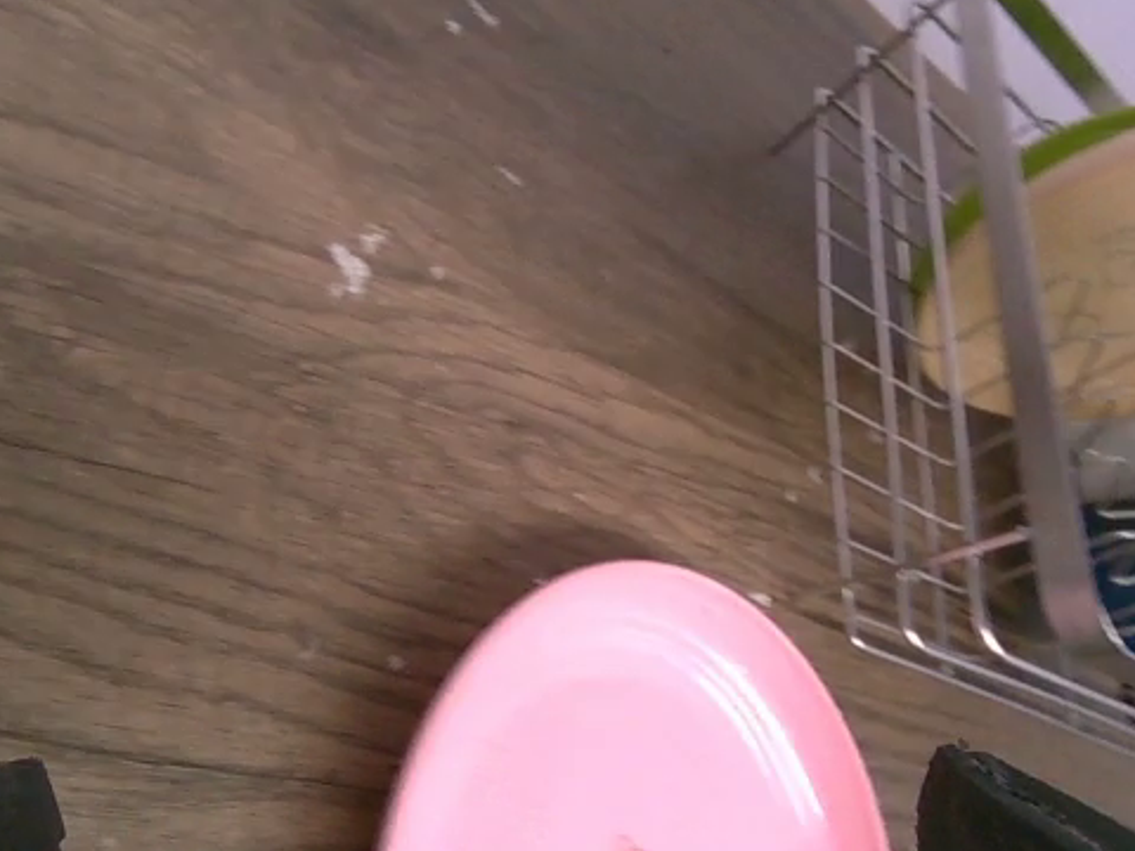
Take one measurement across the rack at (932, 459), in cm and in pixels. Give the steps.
Real size ≈ 35.3 cm
Opposite edges: (916, 5), (1048, 718)
Apparent size = √((1048 − 916)² + (718 − 5)²) = 725 px
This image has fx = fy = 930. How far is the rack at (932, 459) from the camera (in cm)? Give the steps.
Distance from the camera = focal length × real size / apparent size = 930 × 35.3 / 725 = 45.3 cm
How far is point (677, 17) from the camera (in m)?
0.436
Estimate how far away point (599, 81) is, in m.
0.383
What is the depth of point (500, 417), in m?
0.297
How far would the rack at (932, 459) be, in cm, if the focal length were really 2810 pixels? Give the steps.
Distance from the camera = focal length × real size / apparent size = 2810 × 35.3 / 725 = 136.8 cm
